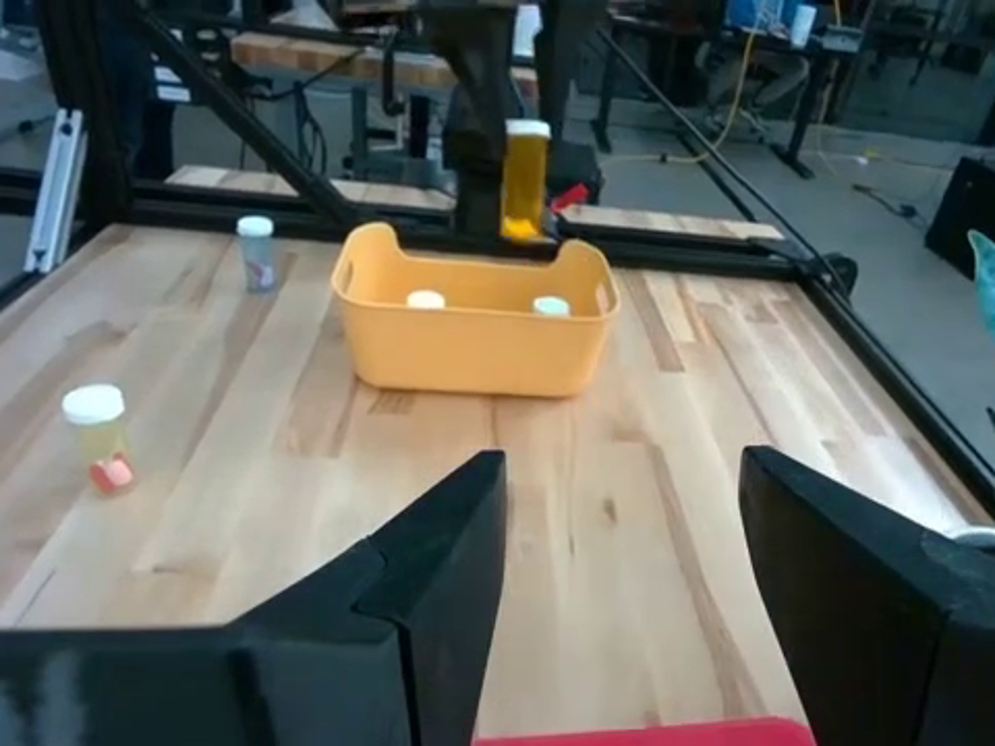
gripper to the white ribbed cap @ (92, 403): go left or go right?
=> left
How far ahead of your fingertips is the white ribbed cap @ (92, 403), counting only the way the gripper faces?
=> 22.4 centimetres
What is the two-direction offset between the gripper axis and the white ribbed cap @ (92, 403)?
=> 26.2 centimetres to the left / 8.4 centimetres down
